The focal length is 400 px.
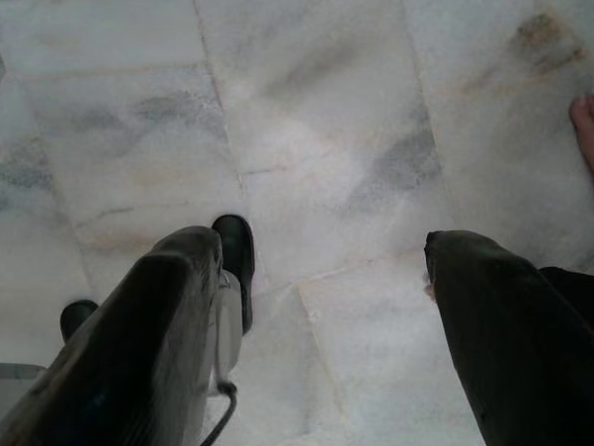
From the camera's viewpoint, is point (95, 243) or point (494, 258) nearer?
point (494, 258)

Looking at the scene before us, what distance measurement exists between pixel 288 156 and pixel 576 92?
1.593 ft

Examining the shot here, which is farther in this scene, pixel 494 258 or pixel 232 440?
pixel 232 440

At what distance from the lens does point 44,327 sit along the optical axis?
0.633 meters

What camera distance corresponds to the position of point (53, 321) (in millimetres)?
633

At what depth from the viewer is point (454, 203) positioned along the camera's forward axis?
0.637 metres

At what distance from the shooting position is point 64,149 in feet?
2.036

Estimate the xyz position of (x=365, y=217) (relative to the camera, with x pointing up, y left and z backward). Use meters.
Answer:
(0.009, -0.108, -0.636)

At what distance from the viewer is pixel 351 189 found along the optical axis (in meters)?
0.633

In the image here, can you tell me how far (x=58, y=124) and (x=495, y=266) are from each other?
0.699 metres

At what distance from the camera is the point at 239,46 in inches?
24.26

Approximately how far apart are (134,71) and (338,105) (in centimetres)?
32.1

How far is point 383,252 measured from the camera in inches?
25.17

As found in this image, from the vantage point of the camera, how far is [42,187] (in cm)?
62.3

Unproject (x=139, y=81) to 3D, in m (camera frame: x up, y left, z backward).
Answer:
(0.219, 0.244, -0.617)

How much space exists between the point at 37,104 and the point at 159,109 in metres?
0.188

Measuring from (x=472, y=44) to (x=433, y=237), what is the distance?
0.650m

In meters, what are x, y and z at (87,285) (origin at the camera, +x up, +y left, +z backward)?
(-0.098, 0.329, -0.631)

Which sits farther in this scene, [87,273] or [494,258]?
[87,273]

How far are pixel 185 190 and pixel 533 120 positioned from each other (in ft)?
1.874

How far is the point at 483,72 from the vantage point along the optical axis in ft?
2.065
